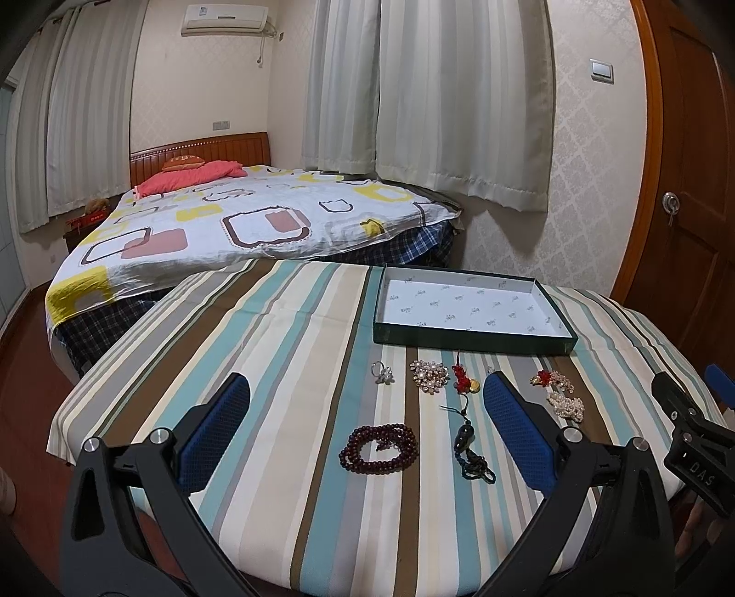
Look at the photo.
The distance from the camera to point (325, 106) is 1369 millimetres.
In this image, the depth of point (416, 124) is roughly 1029 millimetres.
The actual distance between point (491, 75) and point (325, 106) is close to 995 millimetres.
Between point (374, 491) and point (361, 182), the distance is 1366 millimetres.
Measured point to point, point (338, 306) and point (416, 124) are 968 millimetres apart.
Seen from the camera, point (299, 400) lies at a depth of 298 millimetres.
